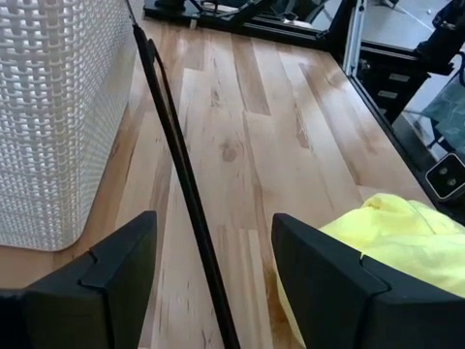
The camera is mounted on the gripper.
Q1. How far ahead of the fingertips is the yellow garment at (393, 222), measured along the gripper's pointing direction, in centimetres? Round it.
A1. About 15 cm.

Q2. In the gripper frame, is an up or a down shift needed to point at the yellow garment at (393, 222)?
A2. Down.

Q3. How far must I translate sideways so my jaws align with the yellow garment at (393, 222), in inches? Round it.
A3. Right by 7 in.

